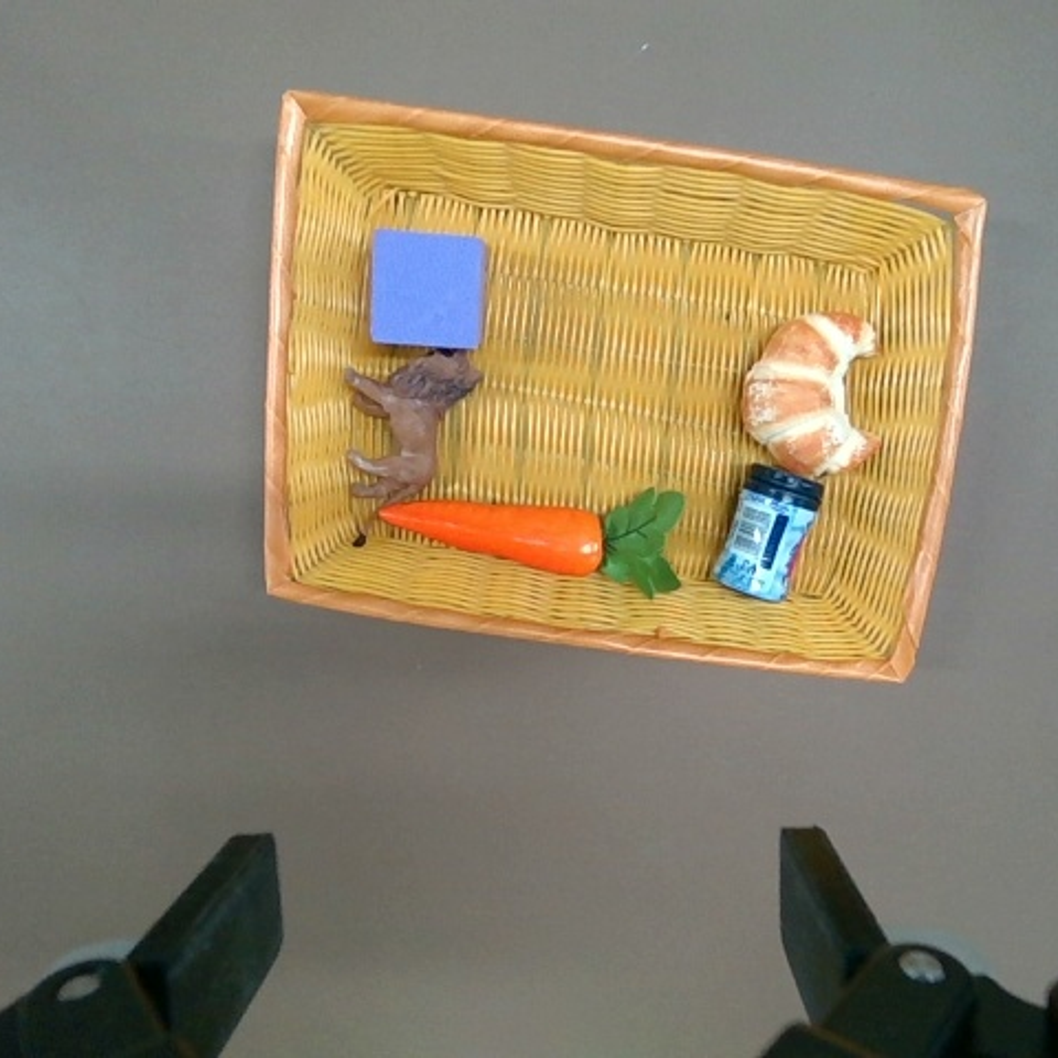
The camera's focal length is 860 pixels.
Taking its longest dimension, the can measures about 0.077 meters.
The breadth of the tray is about 0.393 meters.
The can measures 0.044 meters across.
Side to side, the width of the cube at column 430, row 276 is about 0.062 meters.
